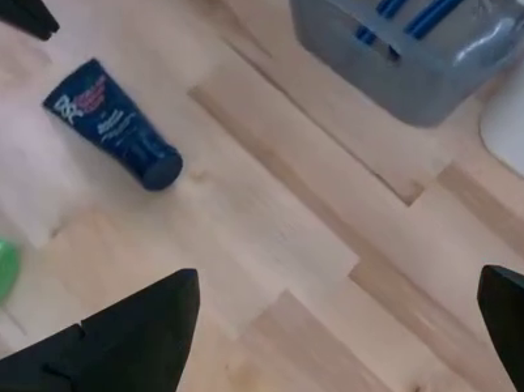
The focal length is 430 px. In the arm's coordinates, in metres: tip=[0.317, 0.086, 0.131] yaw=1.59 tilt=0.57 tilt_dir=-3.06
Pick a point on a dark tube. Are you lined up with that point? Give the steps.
Dark tube: at (113, 123)
Where the gripper would land: (338, 301)
Gap right in the image ≈ -0.133 m
Gap up in the image ≈ 0.103 m
Image right, in the arm's axes = (cos(yaw), sin(yaw)) = (cos(1.59), sin(1.59)) = (-0.019, 1.000)
Image up, in the arm's axes = (-sin(yaw), cos(yaw)) = (-1.000, -0.019)
Move = gap right × image right + gap up × image up = -0.133 × (-0.019, 1.000) + 0.103 × (-1.000, -0.019) = (-0.100, -0.135) m
Goal = tip + move = (0.317, 0.086) + (-0.100, -0.135) = (0.217, -0.049) m
Distance to move = √((-0.100)² + (-0.135)²) = 0.168 m
Lined up (within 0.02 m)? 0.168 ≥ 0.02, so no
